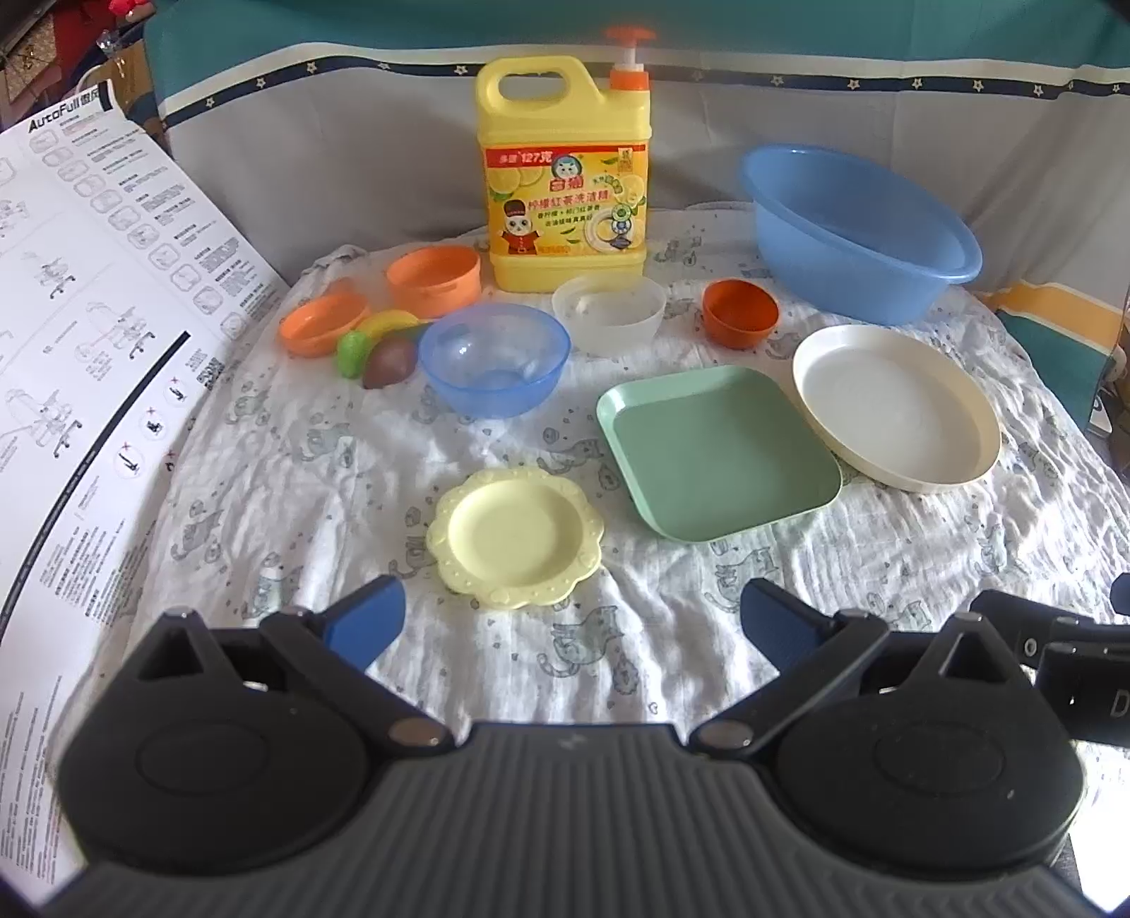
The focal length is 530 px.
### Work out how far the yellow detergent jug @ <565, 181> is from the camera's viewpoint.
40.8 centimetres

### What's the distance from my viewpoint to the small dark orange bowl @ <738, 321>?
43.2 centimetres

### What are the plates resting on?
Cloth

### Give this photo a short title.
Colourful Dishes and Detergent

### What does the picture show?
A gripper faces a patterned white cloth holding colourful bowls, plates, toy-like produce and a big yellow jug, with a printed sheet on the left.

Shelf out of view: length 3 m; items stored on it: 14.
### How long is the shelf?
The shelf is 3 m long.

